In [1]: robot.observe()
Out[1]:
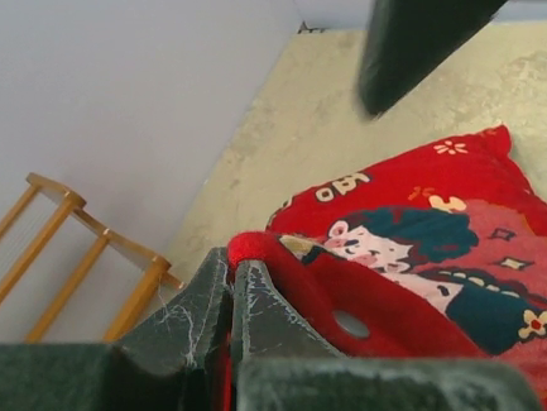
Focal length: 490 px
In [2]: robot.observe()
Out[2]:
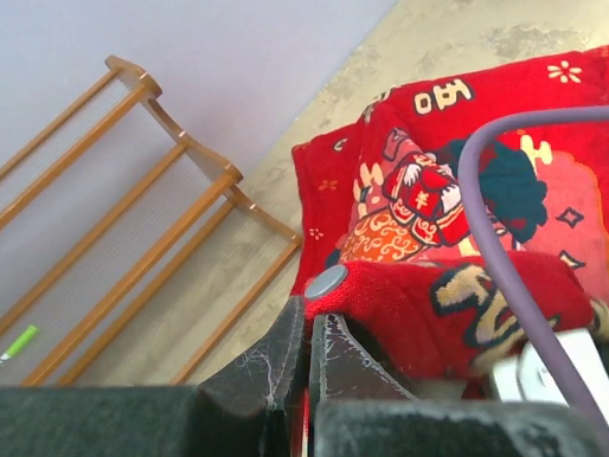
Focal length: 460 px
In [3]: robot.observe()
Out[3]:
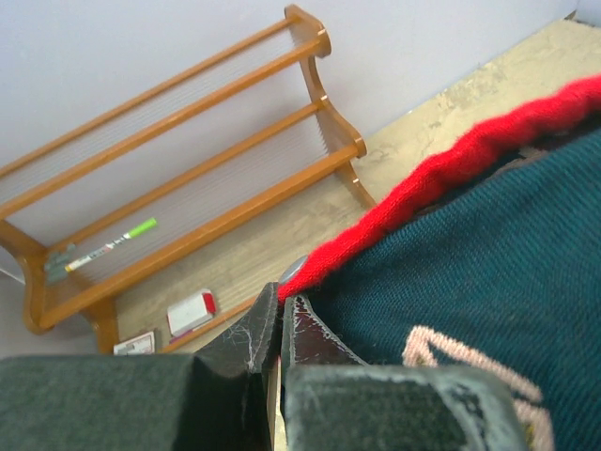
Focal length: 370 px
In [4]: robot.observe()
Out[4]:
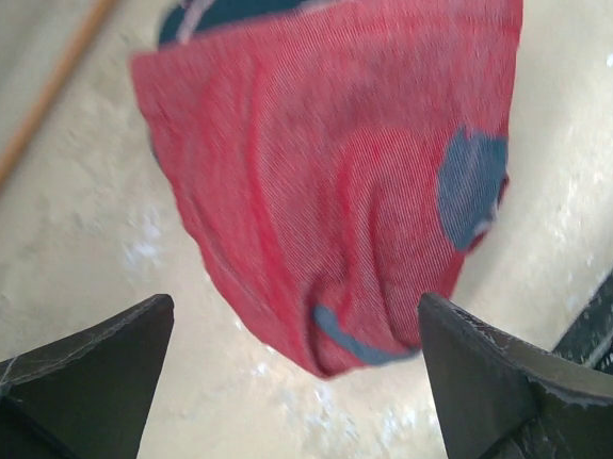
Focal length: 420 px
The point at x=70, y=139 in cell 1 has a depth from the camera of 70.0 cm.
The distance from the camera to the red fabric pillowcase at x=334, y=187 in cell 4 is 25.2 cm.
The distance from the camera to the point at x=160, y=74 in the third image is 47.7 cm.
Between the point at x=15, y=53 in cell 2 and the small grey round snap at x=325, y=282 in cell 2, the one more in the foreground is the small grey round snap at x=325, y=282 in cell 2.
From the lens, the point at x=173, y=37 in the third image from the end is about 66.5 cm away.
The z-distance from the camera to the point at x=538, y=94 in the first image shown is 73.3 cm.
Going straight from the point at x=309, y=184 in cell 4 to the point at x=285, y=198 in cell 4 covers 1.8 cm.
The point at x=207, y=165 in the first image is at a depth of 94.2 cm.
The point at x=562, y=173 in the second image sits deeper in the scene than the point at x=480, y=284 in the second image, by 31.3 cm.
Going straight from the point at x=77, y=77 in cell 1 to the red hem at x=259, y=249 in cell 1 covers 65.8 cm.
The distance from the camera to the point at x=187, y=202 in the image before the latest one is 58.4 cm.
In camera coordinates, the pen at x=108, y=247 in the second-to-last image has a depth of 51.0 cm.
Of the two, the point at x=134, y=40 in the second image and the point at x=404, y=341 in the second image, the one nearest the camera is the point at x=404, y=341 in the second image.
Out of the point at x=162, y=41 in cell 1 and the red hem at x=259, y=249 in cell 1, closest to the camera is the red hem at x=259, y=249 in cell 1.
